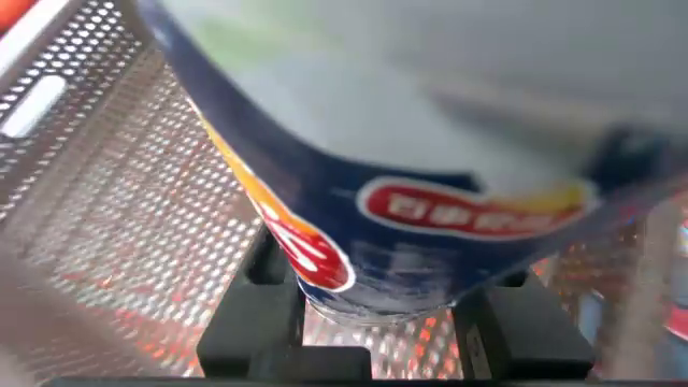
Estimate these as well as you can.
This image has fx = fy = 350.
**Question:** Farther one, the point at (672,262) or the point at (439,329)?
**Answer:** the point at (439,329)

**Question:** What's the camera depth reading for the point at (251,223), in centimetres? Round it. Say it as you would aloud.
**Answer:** thirty-one centimetres

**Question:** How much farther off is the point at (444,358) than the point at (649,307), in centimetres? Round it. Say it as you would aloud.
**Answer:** seven centimetres

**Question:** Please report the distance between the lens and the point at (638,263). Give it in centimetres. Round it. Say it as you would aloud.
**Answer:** eighteen centimetres

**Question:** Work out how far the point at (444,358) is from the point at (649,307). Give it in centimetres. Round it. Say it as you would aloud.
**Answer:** twelve centimetres

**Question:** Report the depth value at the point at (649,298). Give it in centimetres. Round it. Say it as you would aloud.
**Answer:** seventeen centimetres

